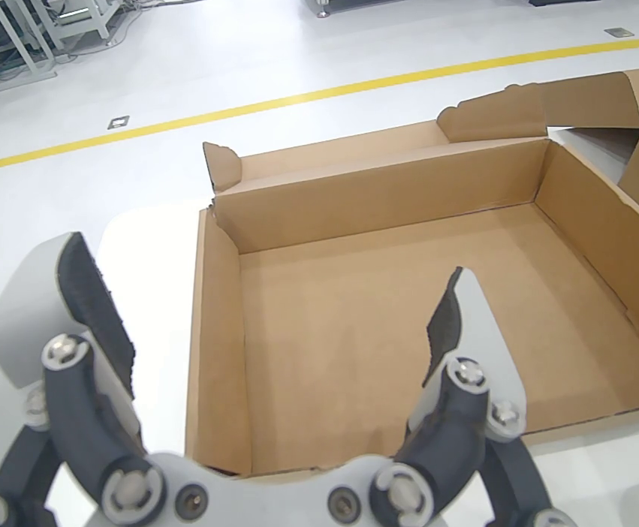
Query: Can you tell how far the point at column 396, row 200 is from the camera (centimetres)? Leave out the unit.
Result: 35
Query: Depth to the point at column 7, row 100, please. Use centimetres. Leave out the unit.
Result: 247
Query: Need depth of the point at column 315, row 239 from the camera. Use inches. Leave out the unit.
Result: 14
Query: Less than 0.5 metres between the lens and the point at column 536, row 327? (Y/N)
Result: Y.
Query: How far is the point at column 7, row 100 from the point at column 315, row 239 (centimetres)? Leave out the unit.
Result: 353
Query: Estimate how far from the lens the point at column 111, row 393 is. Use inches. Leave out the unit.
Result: 3
